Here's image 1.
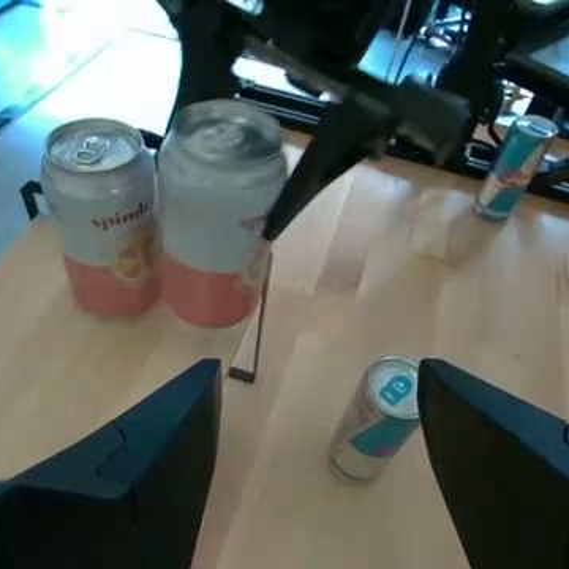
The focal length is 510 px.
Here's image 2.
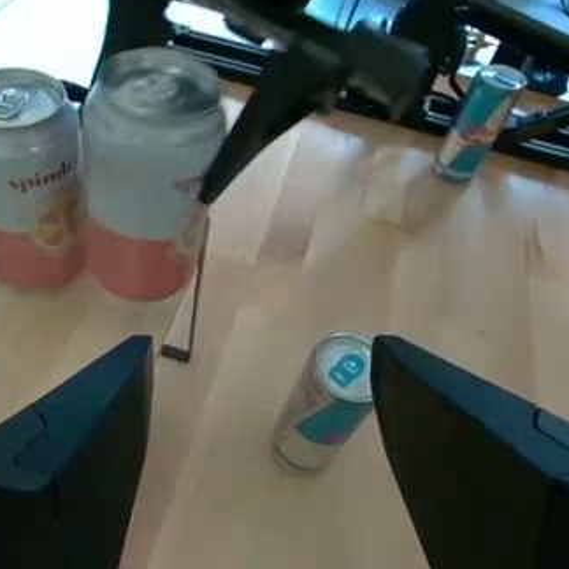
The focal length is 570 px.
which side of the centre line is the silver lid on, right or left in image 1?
Left.
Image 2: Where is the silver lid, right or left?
Left.
